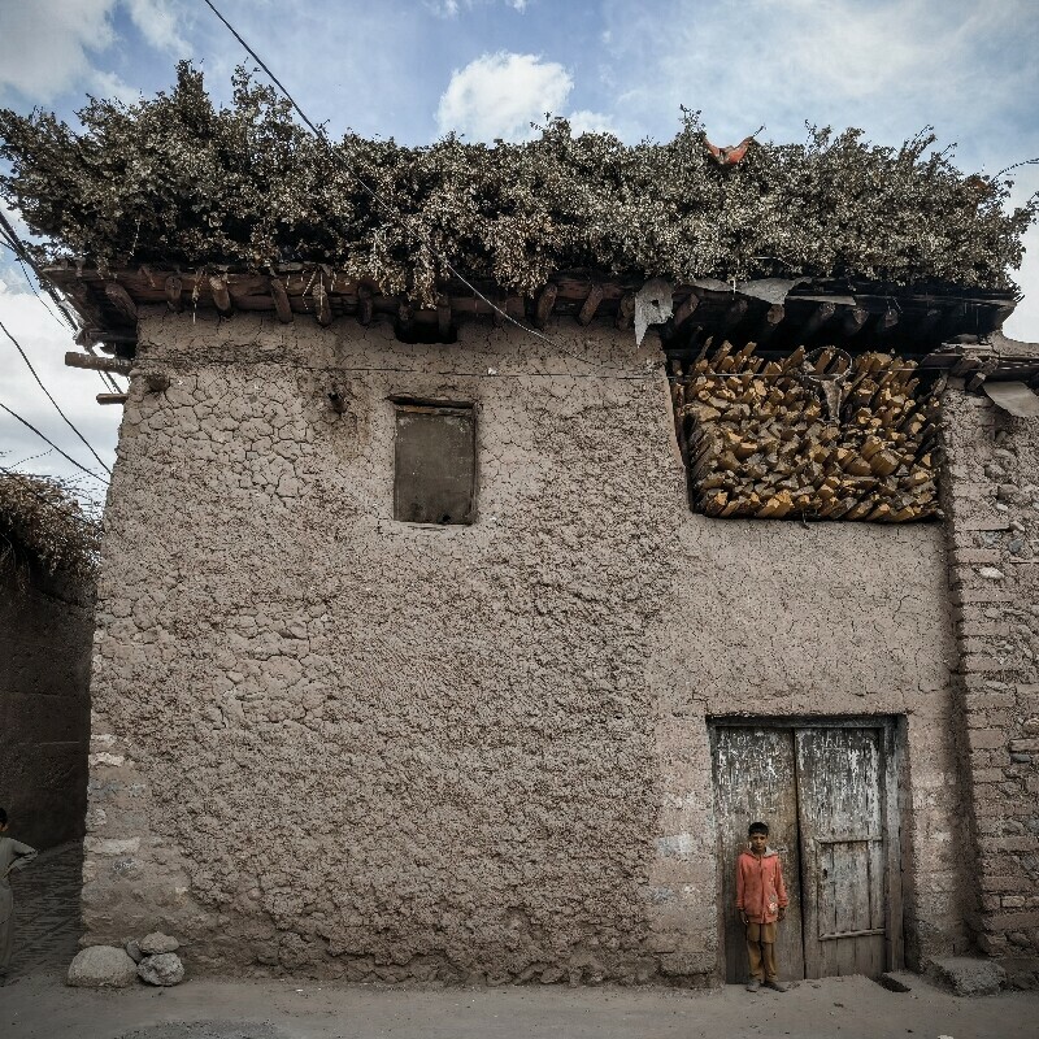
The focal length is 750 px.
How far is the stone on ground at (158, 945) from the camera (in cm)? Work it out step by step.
Endpoints: (138, 947), (179, 943)
Physical size ≈ 25.1 cm
Apparent size = √((179 - 138)² + (947 - 943)²) = 41 px
Depth = focal length × physical size / apparent size = 750 × 25.1 / 41 = 459.1 cm
